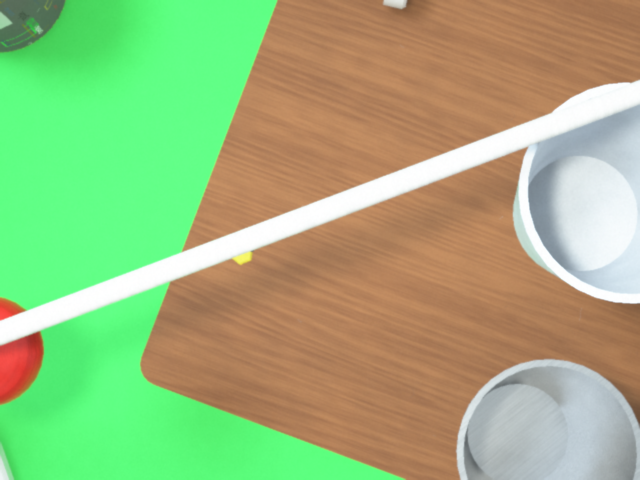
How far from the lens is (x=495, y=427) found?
586 millimetres

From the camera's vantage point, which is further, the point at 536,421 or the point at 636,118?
the point at 536,421

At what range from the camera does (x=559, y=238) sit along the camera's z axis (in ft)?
1.590

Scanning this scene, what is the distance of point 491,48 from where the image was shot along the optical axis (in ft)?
1.983

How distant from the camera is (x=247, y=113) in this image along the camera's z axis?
0.602 m

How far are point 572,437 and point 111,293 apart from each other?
0.298m

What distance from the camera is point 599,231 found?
1.590 ft

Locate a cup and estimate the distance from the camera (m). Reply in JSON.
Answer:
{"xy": [585, 203], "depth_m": 0.486}

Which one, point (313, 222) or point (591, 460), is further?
point (591, 460)

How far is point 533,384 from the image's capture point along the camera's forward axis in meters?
0.580

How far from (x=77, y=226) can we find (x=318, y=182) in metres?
0.131

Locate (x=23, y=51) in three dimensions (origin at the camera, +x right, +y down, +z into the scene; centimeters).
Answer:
(-16.0, -10.2, 60.6)

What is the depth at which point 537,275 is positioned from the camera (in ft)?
1.954

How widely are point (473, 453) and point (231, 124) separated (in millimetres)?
216

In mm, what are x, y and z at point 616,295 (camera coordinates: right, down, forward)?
(107, 20, 404)

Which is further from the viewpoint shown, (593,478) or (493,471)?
(493,471)

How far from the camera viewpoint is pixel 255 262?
0.596m

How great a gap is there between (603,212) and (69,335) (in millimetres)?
285
